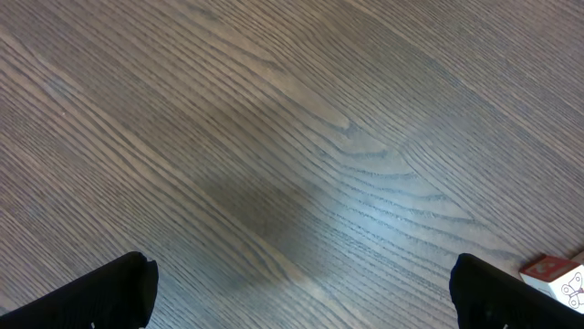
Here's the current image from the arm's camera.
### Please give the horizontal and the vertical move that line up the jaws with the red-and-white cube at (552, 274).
right by 198 mm and down by 101 mm

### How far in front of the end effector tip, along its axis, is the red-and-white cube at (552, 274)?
about 94 mm

